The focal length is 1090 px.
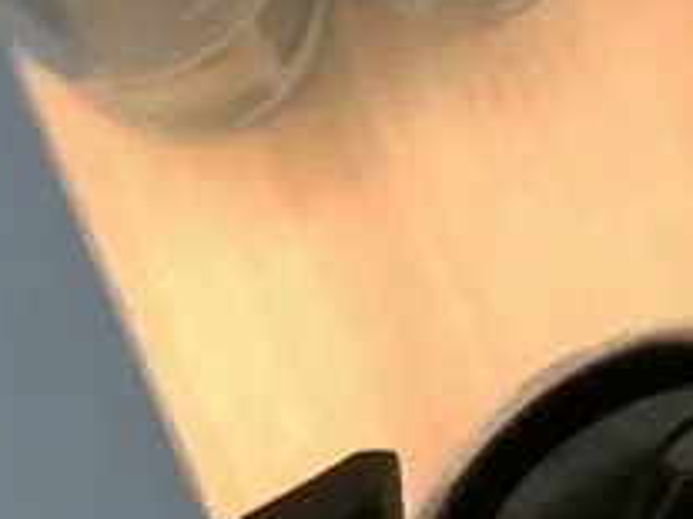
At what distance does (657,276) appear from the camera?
0.230 metres

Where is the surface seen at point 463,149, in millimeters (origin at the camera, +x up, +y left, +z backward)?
(24, -26, -238)

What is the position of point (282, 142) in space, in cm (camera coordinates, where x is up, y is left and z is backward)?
(2.5, 1.2, -24.3)

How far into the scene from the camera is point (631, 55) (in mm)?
237

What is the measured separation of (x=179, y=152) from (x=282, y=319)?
0.042m

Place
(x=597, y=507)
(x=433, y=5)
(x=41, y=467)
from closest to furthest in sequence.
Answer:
1. (x=597, y=507)
2. (x=433, y=5)
3. (x=41, y=467)

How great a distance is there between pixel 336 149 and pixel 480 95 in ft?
0.109

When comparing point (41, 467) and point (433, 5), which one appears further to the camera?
point (41, 467)

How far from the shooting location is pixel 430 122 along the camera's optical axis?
240mm

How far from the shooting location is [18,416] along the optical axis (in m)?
0.280

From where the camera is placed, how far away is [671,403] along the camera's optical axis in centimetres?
9.9

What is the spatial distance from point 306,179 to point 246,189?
13 millimetres

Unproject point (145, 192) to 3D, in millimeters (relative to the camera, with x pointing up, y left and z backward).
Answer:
(14, 40, -245)

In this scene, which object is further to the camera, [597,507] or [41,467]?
[41,467]

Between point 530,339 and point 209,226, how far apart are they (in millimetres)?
72

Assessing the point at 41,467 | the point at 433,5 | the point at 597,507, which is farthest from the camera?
the point at 41,467

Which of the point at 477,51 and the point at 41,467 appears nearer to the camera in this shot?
the point at 477,51

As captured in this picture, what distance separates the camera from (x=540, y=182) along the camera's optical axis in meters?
0.235

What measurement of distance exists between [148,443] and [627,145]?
134 mm

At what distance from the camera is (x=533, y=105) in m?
0.238

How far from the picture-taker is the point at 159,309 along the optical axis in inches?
9.49

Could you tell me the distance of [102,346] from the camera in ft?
0.919

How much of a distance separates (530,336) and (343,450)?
0.151 ft
